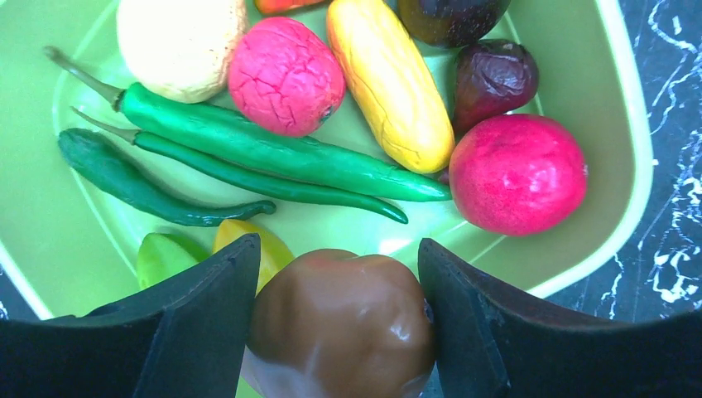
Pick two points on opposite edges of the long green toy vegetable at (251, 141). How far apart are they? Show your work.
Physical span ≈ 24.5 cm
Opposite edges: (89, 86), (423, 201)
Span in the image = √((423 - 89)² + (201 - 86)²) = 353 px
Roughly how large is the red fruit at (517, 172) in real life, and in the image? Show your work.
Physical span ≈ 6.8 cm
Opposite edges: (517, 114), (517, 235)
Span in the image = 235 - 114 = 121 px
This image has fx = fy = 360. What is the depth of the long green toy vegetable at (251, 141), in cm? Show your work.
Distance from the camera = focal length × physical span / span in the image = 360 × 24.5 / 353 = 25.0 cm
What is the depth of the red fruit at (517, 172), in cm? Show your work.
Distance from the camera = focal length × physical span / span in the image = 360 × 6.8 / 121 = 20.2 cm
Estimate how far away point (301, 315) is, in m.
0.11
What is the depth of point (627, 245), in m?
0.26
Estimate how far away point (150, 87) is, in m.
0.22
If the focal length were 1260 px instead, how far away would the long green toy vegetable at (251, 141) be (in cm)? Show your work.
Distance from the camera = focal length × physical span / span in the image = 1260 × 24.5 / 353 = 87.5 cm
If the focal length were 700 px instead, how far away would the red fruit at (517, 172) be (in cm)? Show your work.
Distance from the camera = focal length × physical span / span in the image = 700 × 6.8 / 121 = 39.3 cm
